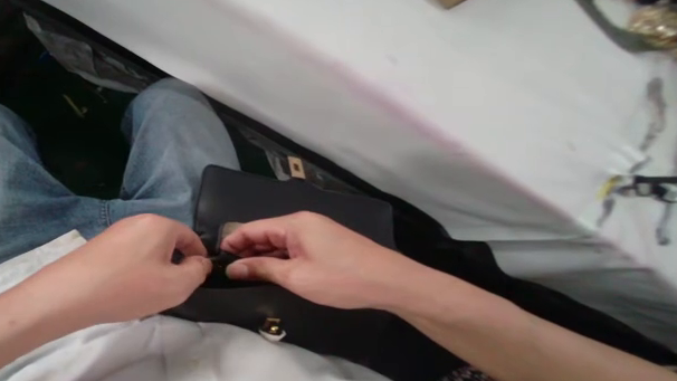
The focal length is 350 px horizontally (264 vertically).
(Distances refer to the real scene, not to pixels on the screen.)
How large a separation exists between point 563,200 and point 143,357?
534mm

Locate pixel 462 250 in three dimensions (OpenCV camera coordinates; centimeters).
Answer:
(38.8, 27.5, 147.2)

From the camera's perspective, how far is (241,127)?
3.411 ft

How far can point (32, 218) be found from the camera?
28.4 centimetres

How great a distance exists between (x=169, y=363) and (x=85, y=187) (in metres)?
0.837

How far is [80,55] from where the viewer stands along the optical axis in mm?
751

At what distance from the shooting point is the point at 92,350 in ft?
0.734

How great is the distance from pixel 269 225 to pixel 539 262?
573 millimetres

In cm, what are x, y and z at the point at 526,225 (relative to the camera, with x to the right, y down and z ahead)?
(23.2, 6.4, 61.2)

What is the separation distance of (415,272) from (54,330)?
22.4 cm

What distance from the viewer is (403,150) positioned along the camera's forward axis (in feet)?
1.611

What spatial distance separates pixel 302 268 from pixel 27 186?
1.036 ft

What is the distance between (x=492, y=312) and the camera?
0.268 meters

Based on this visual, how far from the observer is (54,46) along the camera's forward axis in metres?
0.711

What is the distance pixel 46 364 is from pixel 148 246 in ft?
0.591

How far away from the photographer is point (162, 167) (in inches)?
14.55

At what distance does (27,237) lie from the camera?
0.905 ft

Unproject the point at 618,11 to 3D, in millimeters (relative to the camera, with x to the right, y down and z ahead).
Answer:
(316, -295, 625)
